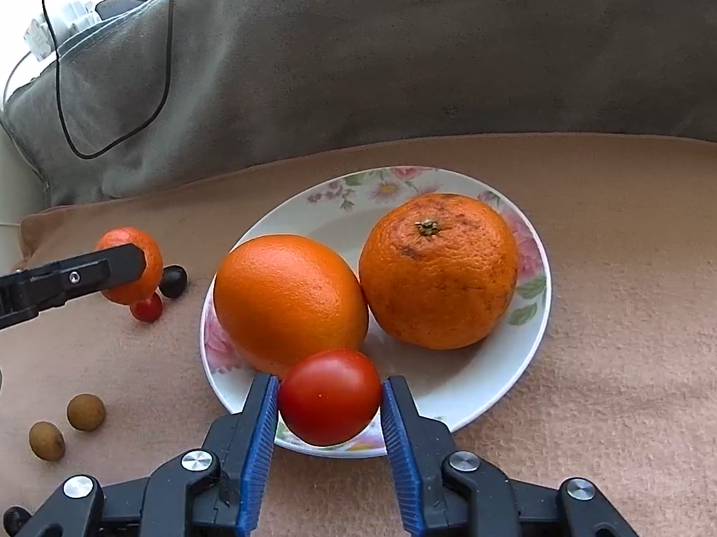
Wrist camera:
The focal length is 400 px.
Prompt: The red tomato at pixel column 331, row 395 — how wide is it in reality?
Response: 31 mm.

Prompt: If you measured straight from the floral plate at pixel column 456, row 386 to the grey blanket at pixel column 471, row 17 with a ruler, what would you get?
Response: 220 mm.

